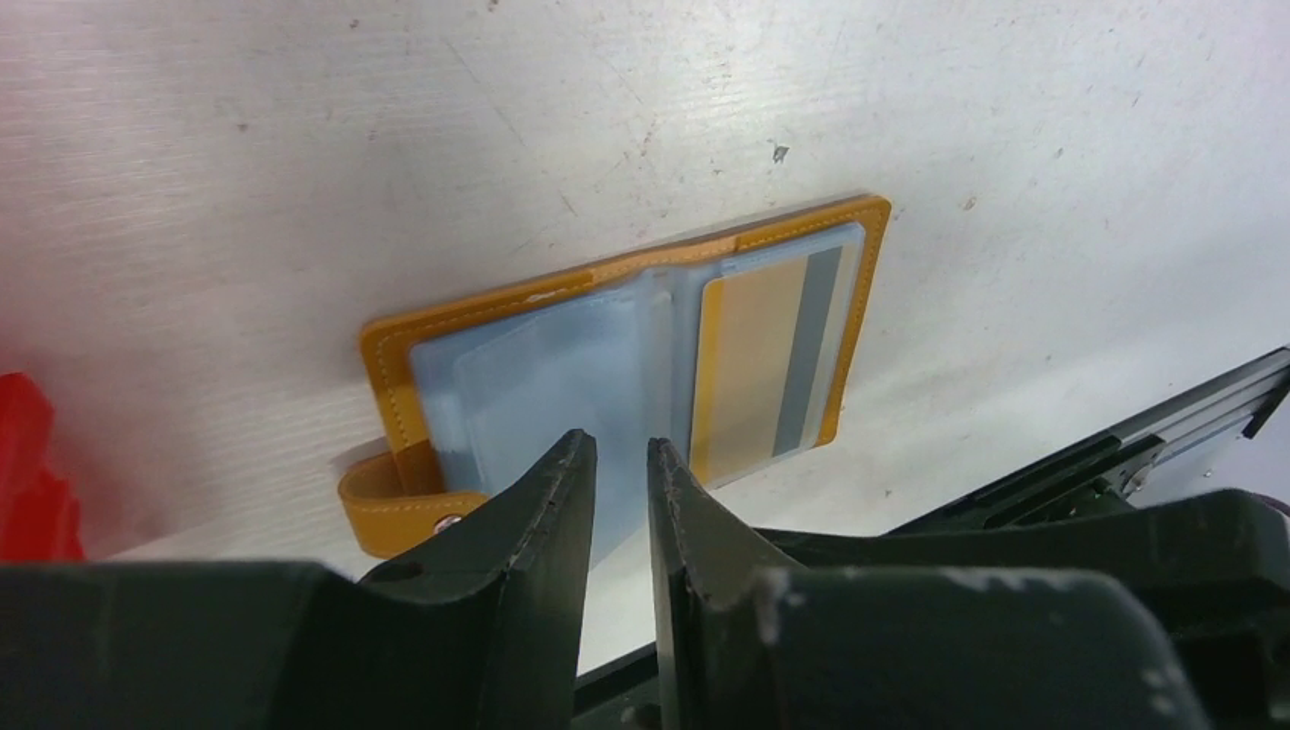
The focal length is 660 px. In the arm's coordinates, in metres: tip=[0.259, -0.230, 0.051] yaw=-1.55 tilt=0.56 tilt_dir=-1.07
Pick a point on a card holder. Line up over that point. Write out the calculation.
Card holder: at (683, 342)
Where the gripper would land: (551, 357)
Gap right in the picture ≈ 0.041 m
Gap up in the picture ≈ -0.008 m (measured in the arm's xy plane; from this camera angle, the point appears above the landing spot)
Picture right, in the arm's axes = (cos(yaw), sin(yaw)) = (cos(-1.55), sin(-1.55)) = (0.021, -1.000)
Picture up, in the arm's axes = (-sin(yaw), cos(yaw)) = (1.000, 0.021)
Move = gap right · picture right + gap up · picture up = 0.041 · (0.021, -1.000) + (-0.008) · (1.000, 0.021) = (-0.007, -0.041) m
New position = tip + move = (0.259, -0.230) + (-0.007, -0.041) = (0.252, -0.271) m
Distance to move = √((-0.007)² + (-0.041)²) = 0.042 m
Already lined up (within 0.02 m)? 0.042 ≥ 0.02, so no
